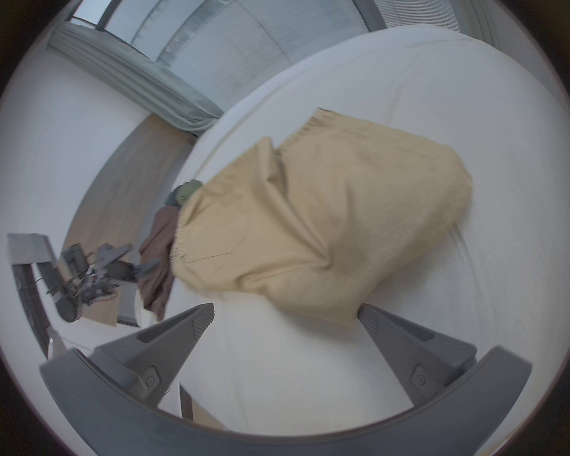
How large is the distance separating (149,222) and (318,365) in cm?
105.9

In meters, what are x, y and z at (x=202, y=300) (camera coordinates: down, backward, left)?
(0.124, -0.231, 0.141)

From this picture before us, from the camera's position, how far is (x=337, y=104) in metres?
0.22

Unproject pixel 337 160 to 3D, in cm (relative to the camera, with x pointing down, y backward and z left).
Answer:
(-8.5, -17.7, -6.6)

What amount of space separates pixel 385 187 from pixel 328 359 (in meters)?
0.16

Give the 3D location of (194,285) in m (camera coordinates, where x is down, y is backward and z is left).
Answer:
(0.093, -0.221, 0.148)

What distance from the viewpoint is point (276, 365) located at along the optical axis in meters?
0.12

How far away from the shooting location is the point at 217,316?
0.20 metres

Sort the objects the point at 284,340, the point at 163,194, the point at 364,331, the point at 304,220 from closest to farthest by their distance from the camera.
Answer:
the point at 364,331, the point at 284,340, the point at 304,220, the point at 163,194

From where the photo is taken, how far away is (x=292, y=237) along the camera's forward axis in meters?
0.17

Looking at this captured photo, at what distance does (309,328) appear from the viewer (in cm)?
12.3

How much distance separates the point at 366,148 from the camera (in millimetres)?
158

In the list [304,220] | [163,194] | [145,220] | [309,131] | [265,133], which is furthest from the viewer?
[163,194]

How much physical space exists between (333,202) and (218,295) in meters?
0.21

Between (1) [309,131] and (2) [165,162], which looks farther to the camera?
(2) [165,162]

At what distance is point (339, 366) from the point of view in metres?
0.10

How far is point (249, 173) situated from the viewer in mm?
233

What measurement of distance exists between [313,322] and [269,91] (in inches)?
31.17

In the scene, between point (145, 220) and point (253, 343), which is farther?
point (145, 220)

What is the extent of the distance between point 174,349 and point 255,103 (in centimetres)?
77.7

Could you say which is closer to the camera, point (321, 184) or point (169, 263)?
point (321, 184)

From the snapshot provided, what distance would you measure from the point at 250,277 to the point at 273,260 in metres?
0.03

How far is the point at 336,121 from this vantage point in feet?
0.66
